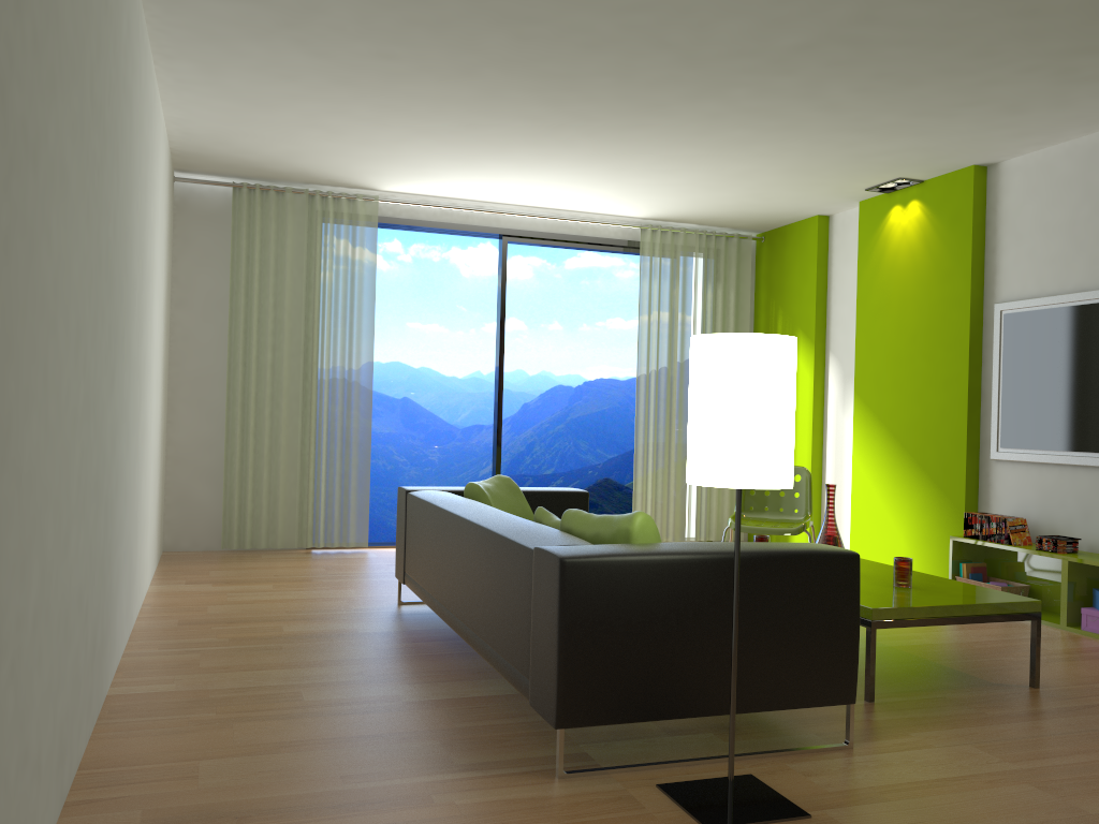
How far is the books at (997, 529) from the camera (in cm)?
546.5
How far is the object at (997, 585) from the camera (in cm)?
548.1
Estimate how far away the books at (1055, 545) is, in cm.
508.0
